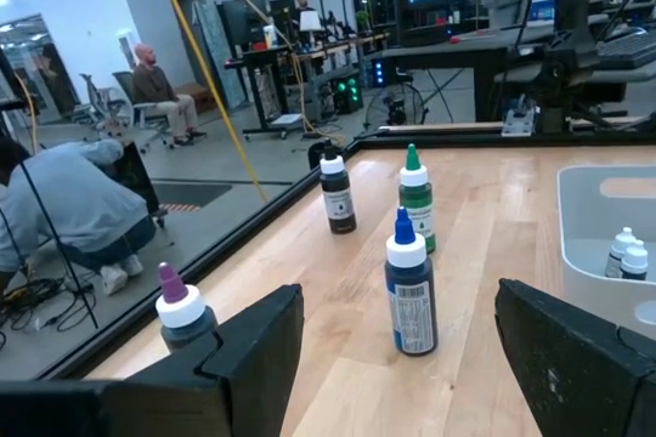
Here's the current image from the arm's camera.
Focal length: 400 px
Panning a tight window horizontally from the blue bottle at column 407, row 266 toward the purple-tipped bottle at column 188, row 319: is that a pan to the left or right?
Left

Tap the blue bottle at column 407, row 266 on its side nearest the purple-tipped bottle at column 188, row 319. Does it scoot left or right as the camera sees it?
Right

